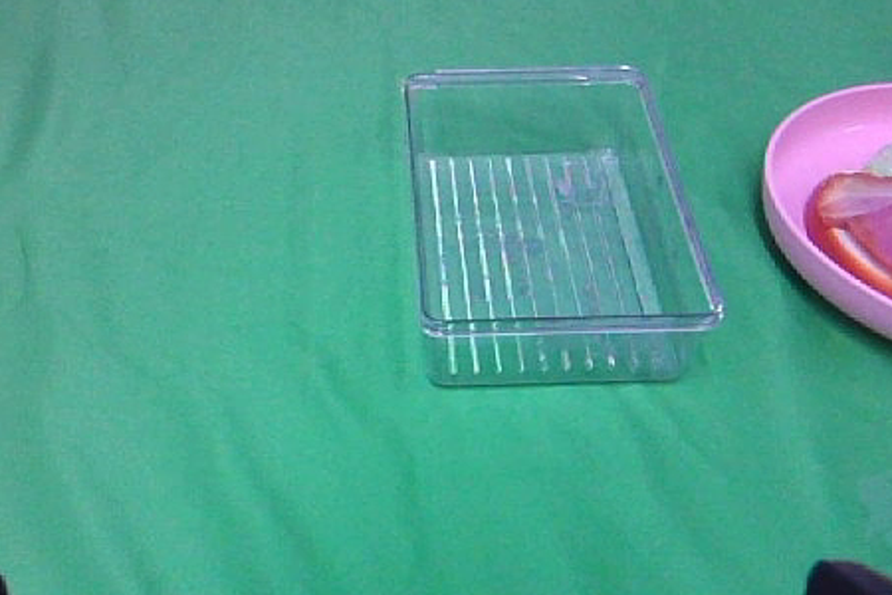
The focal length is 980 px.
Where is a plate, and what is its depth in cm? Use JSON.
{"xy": [797, 244], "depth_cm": 48.9}
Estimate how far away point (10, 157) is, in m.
0.563
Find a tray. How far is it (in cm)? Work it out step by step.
Pixel: (559, 225)
Opposite edges: (415, 234), (690, 216)
Size in pixels = sqrt((690 - 415)^2 + (234 - 216)^2) = 276 px
True size ≈ 14.1 cm
Depth = focal length * true size / size in pixels = 980 * 14.1 / 276 = 50.1 cm
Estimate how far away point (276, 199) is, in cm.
54.5
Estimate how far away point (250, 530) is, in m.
0.410
